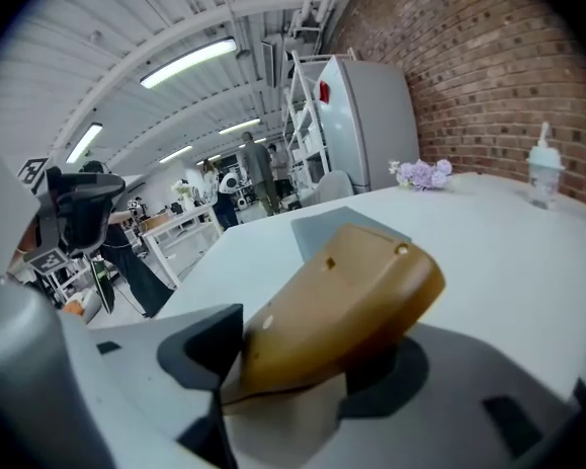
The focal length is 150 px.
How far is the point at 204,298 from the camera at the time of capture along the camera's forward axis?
0.708 feet

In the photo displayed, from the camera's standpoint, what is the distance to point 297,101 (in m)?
1.786

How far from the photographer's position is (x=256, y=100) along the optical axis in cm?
298.0

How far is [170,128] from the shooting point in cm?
254.6

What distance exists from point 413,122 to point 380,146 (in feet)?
1.267

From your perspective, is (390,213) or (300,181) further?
(300,181)

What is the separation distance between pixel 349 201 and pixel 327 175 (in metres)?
0.771

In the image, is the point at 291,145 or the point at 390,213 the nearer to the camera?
the point at 390,213

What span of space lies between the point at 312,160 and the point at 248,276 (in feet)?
6.886

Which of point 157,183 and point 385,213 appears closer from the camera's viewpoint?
point 385,213

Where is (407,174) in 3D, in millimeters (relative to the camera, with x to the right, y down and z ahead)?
(362, -186, 399)

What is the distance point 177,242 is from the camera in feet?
4.442

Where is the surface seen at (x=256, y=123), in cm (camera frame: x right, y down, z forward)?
(-103.5, -319.4, 371.3)

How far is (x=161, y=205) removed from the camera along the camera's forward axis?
4.453m

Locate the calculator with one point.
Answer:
(349,302)

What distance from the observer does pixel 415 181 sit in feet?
1.293

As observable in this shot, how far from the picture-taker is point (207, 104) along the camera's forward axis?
7.749 ft

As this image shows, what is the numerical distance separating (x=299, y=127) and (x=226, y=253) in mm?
2110
